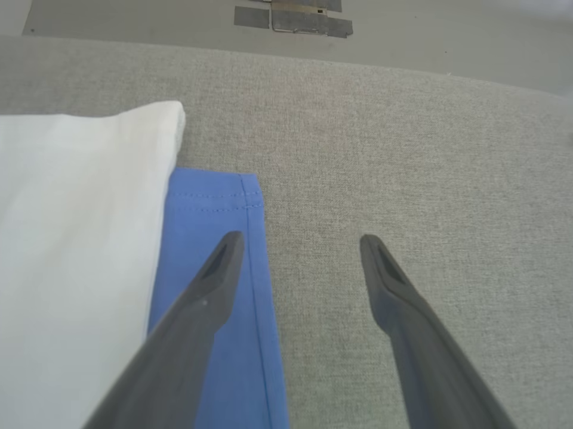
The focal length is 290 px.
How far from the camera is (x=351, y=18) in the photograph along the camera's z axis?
0.596 meters

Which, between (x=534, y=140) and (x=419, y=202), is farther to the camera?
(x=534, y=140)

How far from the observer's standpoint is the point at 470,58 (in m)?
0.621

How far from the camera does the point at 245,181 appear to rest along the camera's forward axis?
0.477ft

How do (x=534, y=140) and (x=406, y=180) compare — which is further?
(x=534, y=140)

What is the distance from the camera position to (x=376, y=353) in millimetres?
133

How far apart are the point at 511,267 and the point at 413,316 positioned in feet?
0.398

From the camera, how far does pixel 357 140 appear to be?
0.533 feet

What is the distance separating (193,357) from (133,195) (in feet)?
0.299

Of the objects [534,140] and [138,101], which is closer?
[138,101]

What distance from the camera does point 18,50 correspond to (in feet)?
0.549

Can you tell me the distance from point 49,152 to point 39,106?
0.139 feet

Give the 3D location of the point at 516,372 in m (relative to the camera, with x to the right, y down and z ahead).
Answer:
(0.116, 0.079, 0.142)

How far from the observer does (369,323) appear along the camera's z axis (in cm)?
13.4

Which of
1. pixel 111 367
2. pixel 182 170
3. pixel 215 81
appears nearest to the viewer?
pixel 111 367

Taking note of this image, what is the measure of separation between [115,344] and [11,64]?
6.74 inches

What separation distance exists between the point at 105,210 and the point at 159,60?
9.8cm

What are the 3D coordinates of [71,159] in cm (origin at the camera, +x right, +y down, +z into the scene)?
(-9.9, -2.6, 13.6)

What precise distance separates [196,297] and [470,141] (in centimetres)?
17.9

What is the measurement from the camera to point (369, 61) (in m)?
0.589

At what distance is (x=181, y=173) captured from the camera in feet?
0.471

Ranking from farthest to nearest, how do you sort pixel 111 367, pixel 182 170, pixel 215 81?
pixel 215 81, pixel 182 170, pixel 111 367

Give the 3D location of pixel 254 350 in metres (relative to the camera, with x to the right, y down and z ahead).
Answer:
(-0.013, 0.056, 0.122)
